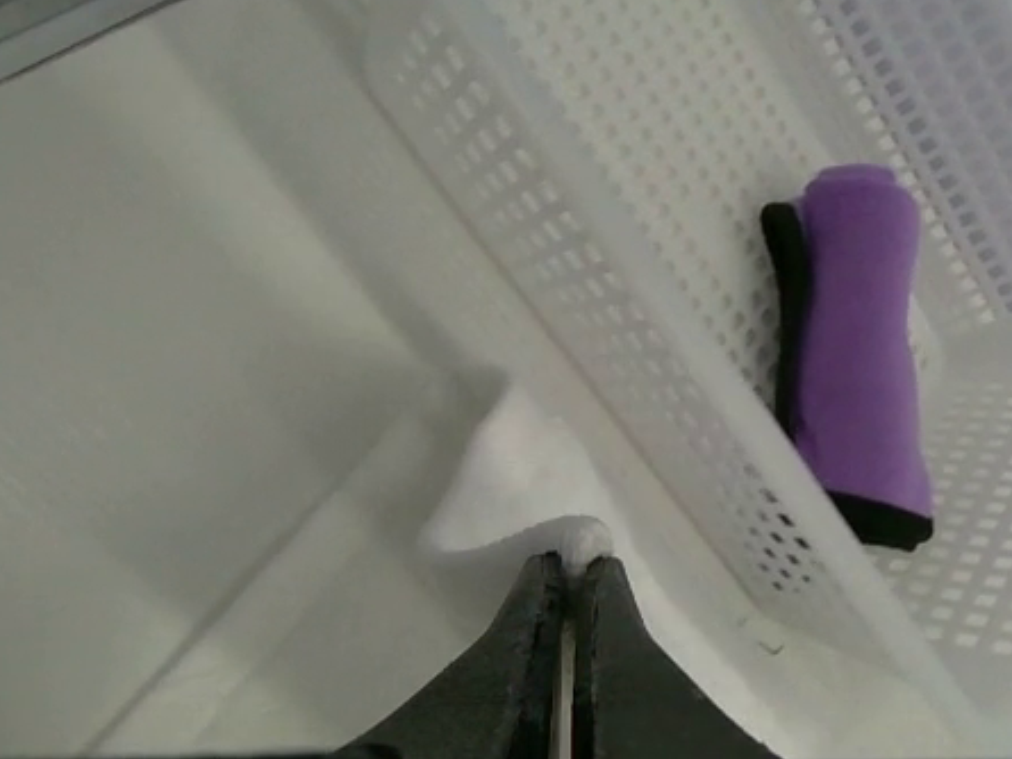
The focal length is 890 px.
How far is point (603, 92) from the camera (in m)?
0.356
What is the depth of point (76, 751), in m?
0.222
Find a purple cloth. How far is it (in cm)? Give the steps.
Position in the image: (856, 412)
Endpoints: (850, 166), (864, 498)
Size in the image = √((864 - 850)² + (498 - 166)²) = 332 px
Real size ≈ 14.1 cm
Depth = focal length · real size / size in the image = 890 · 14.1 / 332 = 37.8 cm
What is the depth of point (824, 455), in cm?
35.6
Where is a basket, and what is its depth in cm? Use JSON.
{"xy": [619, 64], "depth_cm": 36.4}
